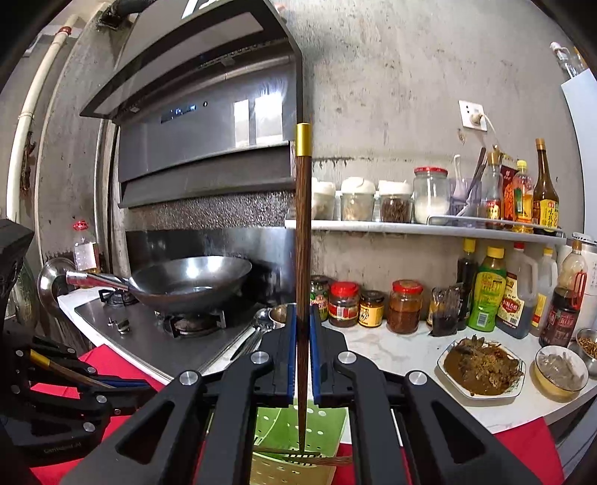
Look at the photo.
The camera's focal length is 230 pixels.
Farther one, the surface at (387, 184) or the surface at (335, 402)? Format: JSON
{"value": "surface at (387, 184)"}
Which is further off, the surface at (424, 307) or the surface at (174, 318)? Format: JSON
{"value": "surface at (424, 307)"}
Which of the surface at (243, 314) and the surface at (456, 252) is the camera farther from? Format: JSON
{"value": "surface at (243, 314)"}
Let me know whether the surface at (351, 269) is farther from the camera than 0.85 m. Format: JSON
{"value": false}
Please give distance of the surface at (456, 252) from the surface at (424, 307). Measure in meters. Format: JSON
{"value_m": 0.19}
